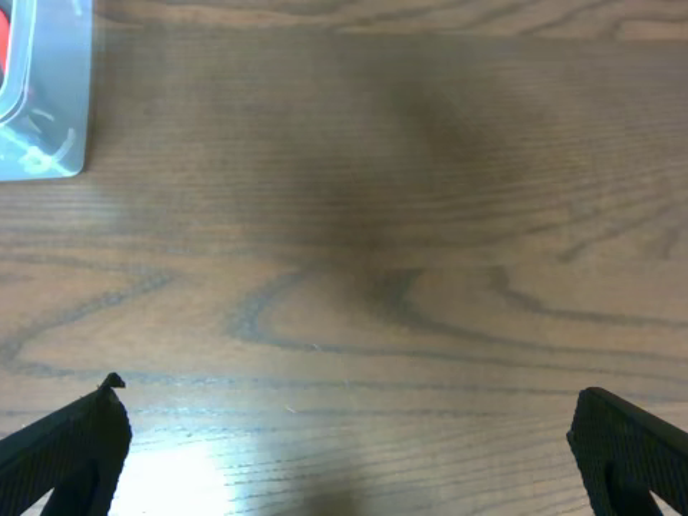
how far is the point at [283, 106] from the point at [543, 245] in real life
around 8.1 inches

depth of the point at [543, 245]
around 12.6 inches

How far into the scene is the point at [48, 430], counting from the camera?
around 2.9 inches

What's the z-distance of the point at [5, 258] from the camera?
around 11.3 inches

